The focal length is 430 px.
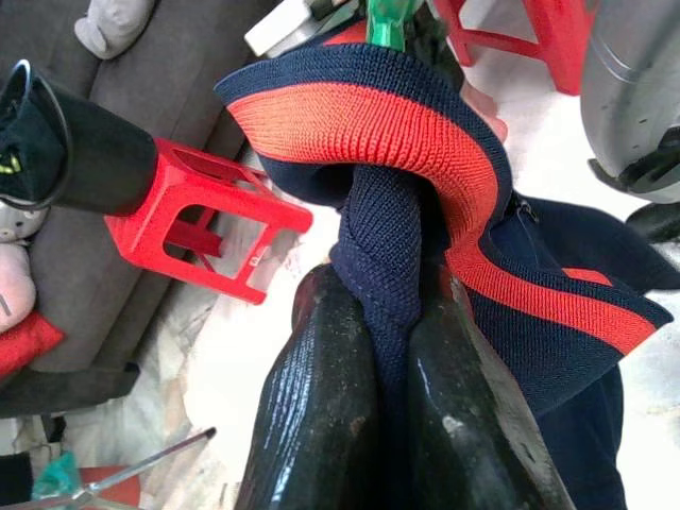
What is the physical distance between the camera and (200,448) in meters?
1.294

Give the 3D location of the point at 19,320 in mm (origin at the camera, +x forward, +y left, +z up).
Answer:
(1226, 934, -194)

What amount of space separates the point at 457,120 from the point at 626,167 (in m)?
0.489

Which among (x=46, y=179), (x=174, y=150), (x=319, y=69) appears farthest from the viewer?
(x=174, y=150)

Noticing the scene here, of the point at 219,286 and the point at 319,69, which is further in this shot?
the point at 219,286

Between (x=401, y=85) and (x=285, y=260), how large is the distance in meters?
1.198

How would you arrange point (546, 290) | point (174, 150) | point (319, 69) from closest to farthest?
point (319, 69)
point (546, 290)
point (174, 150)

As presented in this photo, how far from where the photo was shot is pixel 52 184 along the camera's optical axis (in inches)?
34.85

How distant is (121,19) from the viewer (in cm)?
116.0

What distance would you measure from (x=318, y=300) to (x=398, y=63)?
1.50 inches

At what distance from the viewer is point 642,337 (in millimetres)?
110

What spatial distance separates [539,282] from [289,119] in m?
0.075

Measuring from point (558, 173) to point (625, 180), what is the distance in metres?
0.417

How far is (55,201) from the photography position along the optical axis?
3.028 ft

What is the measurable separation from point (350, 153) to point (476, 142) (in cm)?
2.1

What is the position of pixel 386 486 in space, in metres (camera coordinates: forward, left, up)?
(0.060, -0.006, -0.033)

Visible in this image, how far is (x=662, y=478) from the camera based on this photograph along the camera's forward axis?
64.6cm

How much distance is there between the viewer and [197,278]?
44.52 inches

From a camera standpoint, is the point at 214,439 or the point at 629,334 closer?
the point at 629,334

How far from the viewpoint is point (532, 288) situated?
0.109 meters

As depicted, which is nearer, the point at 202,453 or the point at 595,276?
the point at 595,276

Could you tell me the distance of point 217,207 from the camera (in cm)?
107.7

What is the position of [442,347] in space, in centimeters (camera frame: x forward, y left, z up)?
(6.1, -1.4, -1.3)
